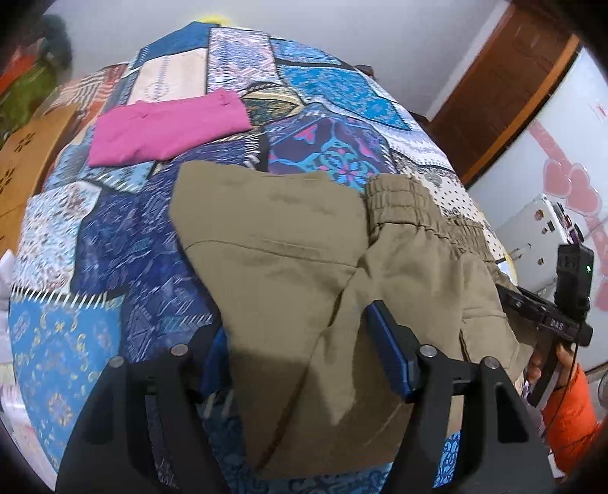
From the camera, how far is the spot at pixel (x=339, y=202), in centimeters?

roughly 15.7 cm

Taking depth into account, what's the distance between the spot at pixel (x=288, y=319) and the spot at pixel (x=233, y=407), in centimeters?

roughly 5.3 cm

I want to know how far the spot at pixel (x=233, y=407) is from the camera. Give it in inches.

roughly 3.5 in

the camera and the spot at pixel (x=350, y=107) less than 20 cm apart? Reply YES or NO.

NO

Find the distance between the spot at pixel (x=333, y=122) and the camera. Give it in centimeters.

roughly 27.7 cm

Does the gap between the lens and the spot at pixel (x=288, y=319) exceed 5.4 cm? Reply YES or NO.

YES

